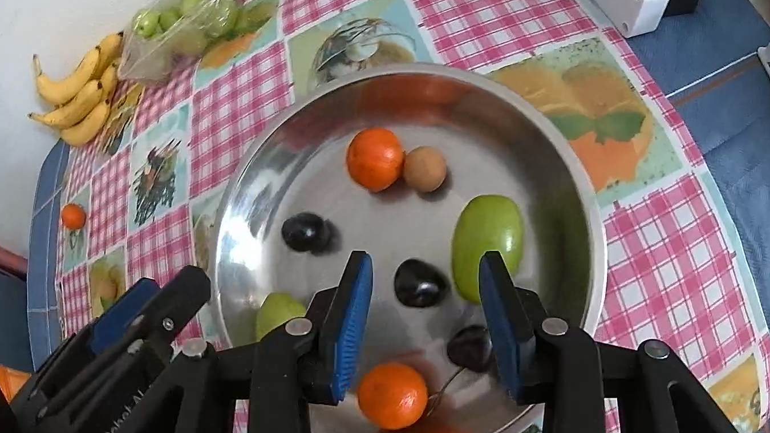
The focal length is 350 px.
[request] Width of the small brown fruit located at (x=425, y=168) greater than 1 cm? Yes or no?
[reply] Yes
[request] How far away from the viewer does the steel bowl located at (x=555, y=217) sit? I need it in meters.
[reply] 0.177 m
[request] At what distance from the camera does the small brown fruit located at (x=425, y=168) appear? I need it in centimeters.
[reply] 19.7 cm
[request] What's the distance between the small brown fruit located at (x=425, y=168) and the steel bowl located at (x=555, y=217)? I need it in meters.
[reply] 0.077 m
